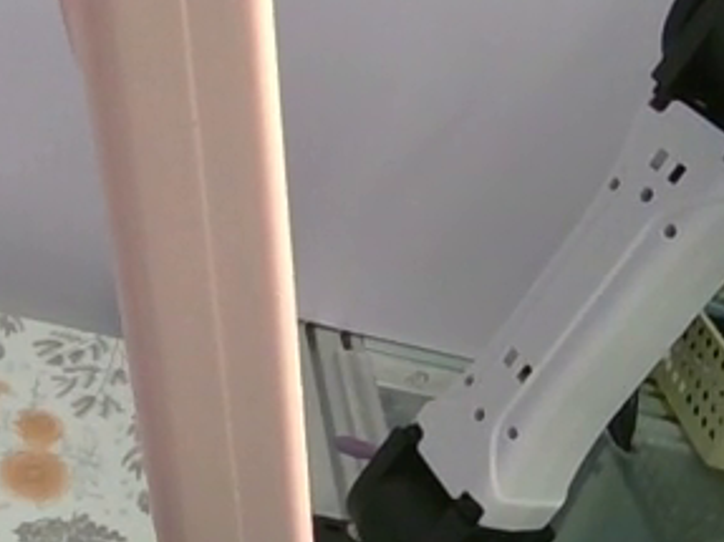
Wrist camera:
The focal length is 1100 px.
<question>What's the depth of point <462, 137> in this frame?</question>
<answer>approx. 31.1 in</answer>
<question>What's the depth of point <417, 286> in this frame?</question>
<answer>approx. 33.7 in</answer>
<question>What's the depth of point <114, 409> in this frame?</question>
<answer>approx. 27.2 in</answer>
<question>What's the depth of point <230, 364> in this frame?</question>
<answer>approx. 3.1 in</answer>
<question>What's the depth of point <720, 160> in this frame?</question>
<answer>approx. 17.0 in</answer>
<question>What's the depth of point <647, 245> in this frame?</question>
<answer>approx. 17.9 in</answer>
